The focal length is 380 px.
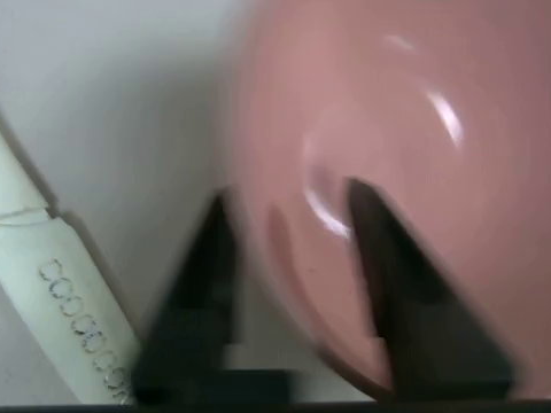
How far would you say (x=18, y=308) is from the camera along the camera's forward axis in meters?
0.125

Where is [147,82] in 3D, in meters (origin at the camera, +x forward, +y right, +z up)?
(0.162, -0.056, 0.054)

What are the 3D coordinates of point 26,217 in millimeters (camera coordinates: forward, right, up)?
(128, -87, -4)

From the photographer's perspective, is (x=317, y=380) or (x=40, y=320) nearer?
(x=40, y=320)

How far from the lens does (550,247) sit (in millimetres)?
152

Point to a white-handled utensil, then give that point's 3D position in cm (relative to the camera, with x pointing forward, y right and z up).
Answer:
(10, 218), at (12.7, -9.1, -0.4)

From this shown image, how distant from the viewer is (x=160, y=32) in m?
0.169

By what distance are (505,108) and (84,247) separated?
0.554ft

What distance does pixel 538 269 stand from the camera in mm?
152

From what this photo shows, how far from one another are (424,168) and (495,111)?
0.034m

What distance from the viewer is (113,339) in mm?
130

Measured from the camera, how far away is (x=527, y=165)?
5.97 inches

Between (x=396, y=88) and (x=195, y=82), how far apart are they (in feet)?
0.282

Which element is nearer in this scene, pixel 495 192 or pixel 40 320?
pixel 40 320

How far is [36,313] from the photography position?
0.407 feet

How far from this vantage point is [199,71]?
0.559ft

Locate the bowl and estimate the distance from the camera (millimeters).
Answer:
(452, 172), 157 millimeters

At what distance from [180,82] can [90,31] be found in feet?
0.140
